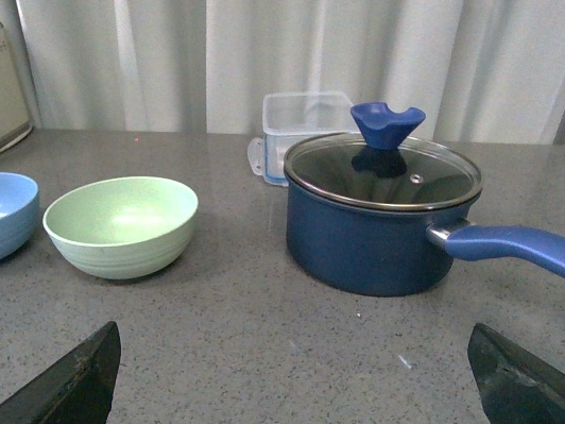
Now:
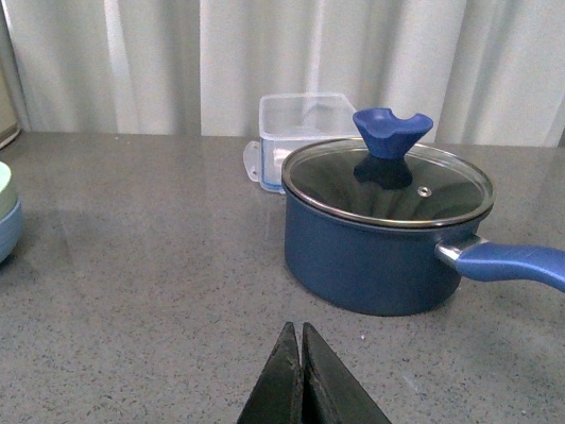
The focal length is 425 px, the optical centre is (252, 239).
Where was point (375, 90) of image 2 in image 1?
[375, 89]
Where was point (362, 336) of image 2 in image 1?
[358, 314]
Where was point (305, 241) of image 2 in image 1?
[305, 226]
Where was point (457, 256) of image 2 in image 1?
[446, 237]
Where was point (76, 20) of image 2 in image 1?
[88, 22]
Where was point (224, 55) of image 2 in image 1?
[229, 55]
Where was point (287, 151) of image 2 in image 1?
[289, 145]
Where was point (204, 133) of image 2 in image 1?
[209, 130]
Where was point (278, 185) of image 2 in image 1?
[281, 178]
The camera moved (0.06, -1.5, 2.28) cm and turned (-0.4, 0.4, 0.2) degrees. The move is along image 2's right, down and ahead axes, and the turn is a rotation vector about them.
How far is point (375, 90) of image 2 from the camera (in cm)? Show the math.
In image 1: (375, 89)
Lens distortion: small
Corrected for the turn = (375, 89) rotated by (0.4, -0.4, -0.2) degrees = (372, 86)
Parallax in y = 86 − 90 = -4 px, too small to triangulate
Estimated depth ≈ 67.8 cm
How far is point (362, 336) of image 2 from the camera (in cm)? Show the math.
In image 1: (358, 314)
Lens distortion: small
Corrected for the turn = (358, 314) rotated by (0.4, -0.4, -0.2) degrees = (355, 310)
Parallax in y = 310 − 336 = -26 px
Pixels from centre = 310 − 239 = 71 px
Depth = (focal length × move down − pixels from centre × move ahead) ÷ parallax = (425 × (-1.5) − 71 × 2.28) ÷ (-26) = (-637.5 − 161.88) ÷ (-26) = -799.38 ÷ (-26) = 30.7 cm
